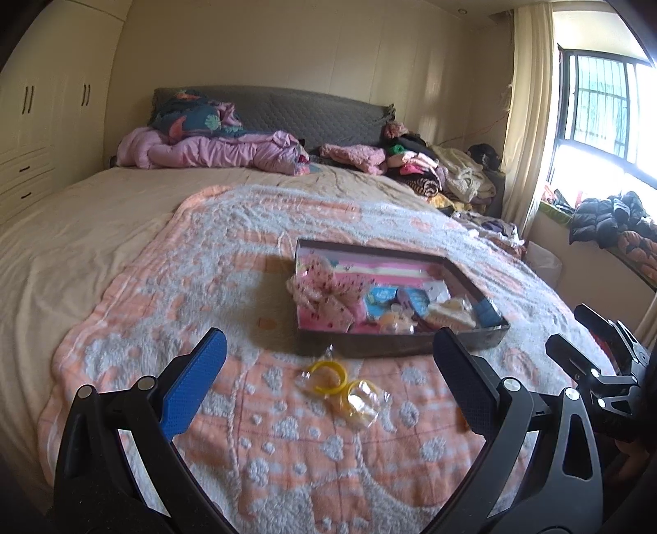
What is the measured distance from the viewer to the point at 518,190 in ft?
4.83

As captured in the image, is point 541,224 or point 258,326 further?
point 541,224

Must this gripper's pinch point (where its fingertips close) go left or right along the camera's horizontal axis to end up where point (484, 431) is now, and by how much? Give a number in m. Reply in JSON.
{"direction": "right", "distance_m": 0.050}

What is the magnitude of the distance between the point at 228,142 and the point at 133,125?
5.241 ft

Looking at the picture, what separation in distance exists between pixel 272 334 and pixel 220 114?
1.55 meters

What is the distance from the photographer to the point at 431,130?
221.8 cm

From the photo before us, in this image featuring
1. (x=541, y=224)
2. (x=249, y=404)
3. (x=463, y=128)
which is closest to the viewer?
(x=249, y=404)

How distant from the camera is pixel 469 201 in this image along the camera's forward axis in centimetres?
161.6

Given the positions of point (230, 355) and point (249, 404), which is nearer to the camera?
point (249, 404)

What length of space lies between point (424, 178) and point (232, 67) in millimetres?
1930

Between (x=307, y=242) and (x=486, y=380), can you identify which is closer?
(x=486, y=380)

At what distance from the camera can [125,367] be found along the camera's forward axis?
176 millimetres

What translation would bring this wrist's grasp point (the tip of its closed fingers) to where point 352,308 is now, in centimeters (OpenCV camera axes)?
(2.9, 2.0, 15.9)

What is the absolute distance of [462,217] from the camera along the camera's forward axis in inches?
62.20

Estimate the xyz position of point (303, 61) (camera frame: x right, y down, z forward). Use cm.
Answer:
(-21.8, -179.6, 175.0)

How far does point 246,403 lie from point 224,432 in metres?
0.04

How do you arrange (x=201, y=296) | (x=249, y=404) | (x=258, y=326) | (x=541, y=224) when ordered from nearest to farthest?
(x=249, y=404)
(x=258, y=326)
(x=201, y=296)
(x=541, y=224)

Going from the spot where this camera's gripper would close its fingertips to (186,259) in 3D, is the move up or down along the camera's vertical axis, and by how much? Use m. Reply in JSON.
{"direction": "up", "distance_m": 0.038}

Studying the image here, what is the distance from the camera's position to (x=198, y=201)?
2.076 feet

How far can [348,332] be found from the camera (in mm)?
242

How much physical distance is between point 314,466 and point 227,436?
0.07 m

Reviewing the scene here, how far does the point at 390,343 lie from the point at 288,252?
0.27m

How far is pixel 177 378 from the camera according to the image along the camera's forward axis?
0.217 feet

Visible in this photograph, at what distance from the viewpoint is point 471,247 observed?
69.3 cm

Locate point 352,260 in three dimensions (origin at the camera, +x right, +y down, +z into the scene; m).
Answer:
(0.044, -0.002, 0.457)

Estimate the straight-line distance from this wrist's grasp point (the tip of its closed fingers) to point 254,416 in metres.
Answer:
0.12

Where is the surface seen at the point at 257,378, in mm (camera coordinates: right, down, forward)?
(-65, 108, 210)
